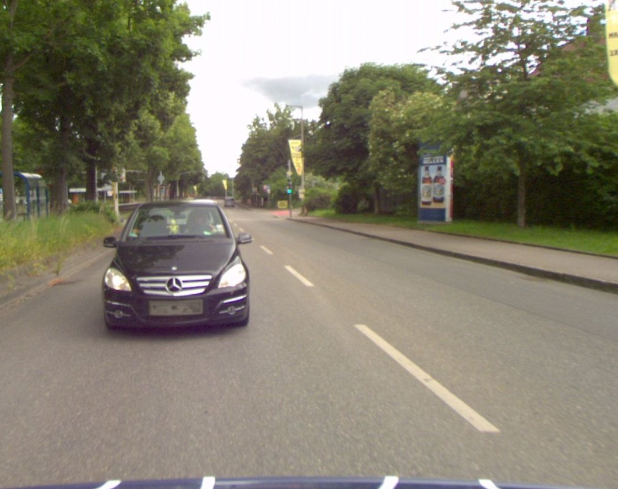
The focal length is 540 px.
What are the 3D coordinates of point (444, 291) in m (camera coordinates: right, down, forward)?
(2.29, 0.81, 10.36)

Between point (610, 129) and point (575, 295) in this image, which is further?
point (610, 129)

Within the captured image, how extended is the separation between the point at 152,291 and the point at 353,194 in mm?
38185

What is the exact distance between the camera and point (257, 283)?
10892mm

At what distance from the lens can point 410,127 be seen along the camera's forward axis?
86.6 ft

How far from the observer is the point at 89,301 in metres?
8.95

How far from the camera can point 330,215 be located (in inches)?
1663

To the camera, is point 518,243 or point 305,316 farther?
point 518,243

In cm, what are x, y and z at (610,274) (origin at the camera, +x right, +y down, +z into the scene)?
(574, 54, 1202)

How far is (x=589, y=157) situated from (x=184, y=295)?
57.1 feet

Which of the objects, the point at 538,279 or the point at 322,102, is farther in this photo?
the point at 322,102

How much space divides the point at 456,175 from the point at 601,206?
29.8 ft

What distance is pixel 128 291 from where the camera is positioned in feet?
18.9

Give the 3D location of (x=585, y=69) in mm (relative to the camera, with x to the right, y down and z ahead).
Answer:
(8086, -5339, 17832)

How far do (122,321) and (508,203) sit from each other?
2177cm

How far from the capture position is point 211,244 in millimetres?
6961

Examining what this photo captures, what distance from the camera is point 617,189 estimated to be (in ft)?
60.1

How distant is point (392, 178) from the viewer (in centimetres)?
2800

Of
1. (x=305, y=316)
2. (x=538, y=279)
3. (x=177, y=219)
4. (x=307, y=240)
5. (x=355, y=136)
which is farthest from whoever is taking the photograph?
(x=355, y=136)

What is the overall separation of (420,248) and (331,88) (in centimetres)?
2121

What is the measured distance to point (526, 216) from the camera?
23693 millimetres

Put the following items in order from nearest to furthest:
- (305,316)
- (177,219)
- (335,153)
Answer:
(177,219), (305,316), (335,153)

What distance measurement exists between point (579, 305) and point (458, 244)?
922 cm
